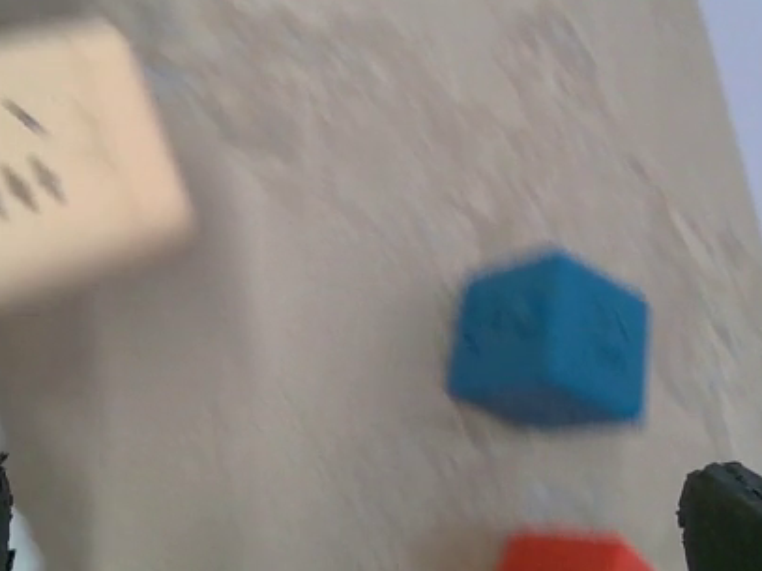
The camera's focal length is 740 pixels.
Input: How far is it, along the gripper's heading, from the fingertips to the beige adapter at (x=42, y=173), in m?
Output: 0.082 meters.
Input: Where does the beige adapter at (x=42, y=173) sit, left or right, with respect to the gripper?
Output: Should be left.
